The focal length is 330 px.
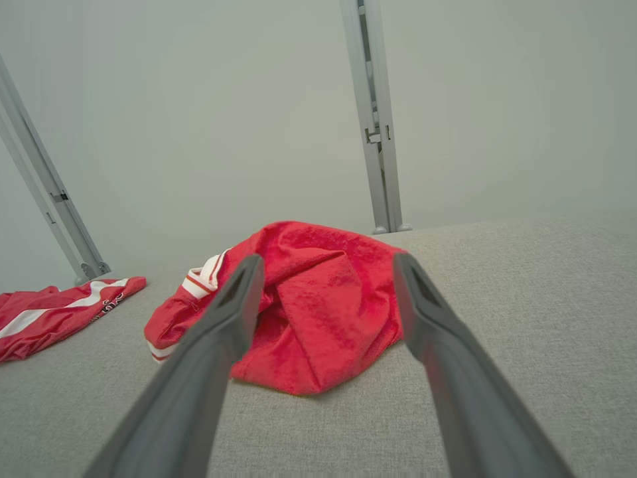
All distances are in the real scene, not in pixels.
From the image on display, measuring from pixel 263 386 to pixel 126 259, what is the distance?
3.414ft

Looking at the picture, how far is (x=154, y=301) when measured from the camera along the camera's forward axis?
48.0cm

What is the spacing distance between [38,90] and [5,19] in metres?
0.20

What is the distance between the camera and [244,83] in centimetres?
80.7

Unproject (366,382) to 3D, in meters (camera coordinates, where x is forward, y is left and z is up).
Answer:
(0.275, -0.041, -0.121)

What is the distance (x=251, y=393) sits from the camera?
0.29 metres

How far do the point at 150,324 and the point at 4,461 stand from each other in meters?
0.18

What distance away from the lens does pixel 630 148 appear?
2.244 feet

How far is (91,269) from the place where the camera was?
1092 millimetres

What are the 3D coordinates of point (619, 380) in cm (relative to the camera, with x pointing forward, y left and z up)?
(23.1, -22.1, -10.4)

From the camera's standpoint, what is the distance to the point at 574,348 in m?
0.26

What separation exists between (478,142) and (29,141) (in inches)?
49.70

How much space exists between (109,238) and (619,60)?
1.44 m

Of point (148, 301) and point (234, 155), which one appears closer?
point (148, 301)

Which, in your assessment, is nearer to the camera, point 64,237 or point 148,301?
point 148,301

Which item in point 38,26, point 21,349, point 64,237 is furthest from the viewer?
point 64,237

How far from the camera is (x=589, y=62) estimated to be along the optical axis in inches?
25.13

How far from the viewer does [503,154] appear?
0.75 m

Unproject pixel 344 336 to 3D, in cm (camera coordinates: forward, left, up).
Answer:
(28.2, -2.2, -8.4)

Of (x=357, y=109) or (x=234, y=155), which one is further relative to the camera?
(x=234, y=155)

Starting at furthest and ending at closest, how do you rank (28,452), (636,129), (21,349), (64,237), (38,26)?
(64,237), (38,26), (636,129), (21,349), (28,452)

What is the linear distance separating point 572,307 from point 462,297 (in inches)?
3.76

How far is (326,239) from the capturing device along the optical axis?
0.36 meters
